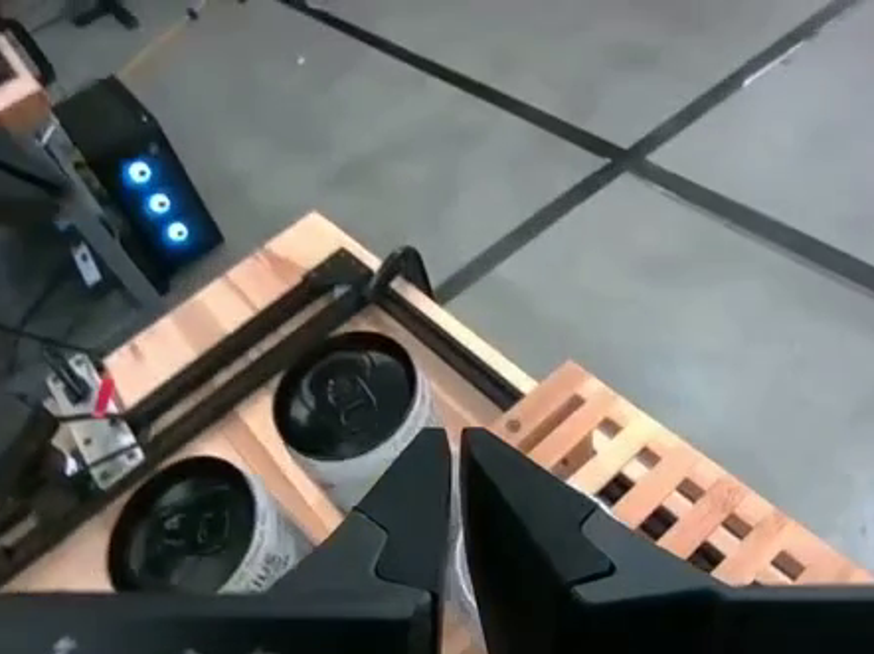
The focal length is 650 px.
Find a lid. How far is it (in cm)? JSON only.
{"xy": [349, 388], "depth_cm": 23.2}
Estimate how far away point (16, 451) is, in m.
0.527
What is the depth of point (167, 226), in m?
2.038
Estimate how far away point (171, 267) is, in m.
2.137
